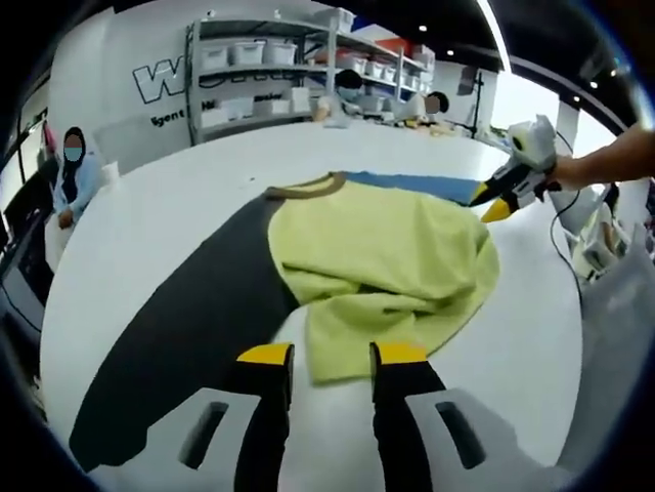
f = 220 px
The direct distance between the dark template panel seen at (x=189, y=323) and the ribbed olive collar seen at (x=304, y=187) works out to 26.2 centimetres.
Of the surface at (x=476, y=198) and the surface at (x=380, y=253), the more remote from the camera is the surface at (x=476, y=198).
The camera depth at the yellow-green garment seen at (x=379, y=256) is 21.7 centimetres.
